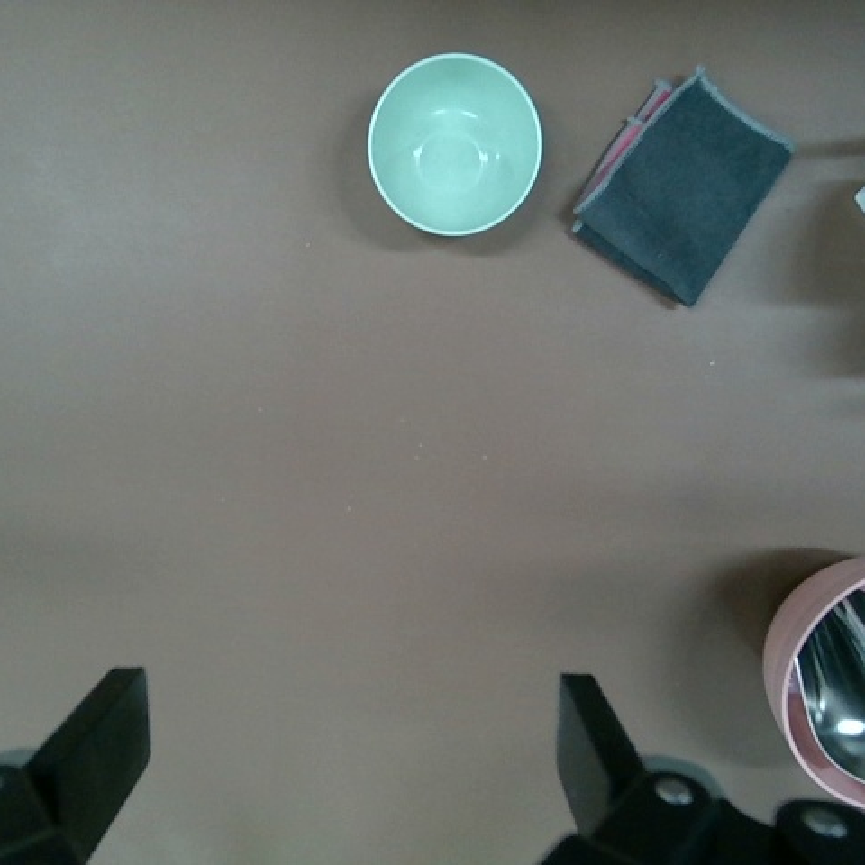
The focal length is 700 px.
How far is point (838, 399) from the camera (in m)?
0.566
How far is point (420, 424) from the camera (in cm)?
56.7
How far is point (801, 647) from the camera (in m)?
0.547
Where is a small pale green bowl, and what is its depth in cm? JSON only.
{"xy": [455, 130], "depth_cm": 51.7}
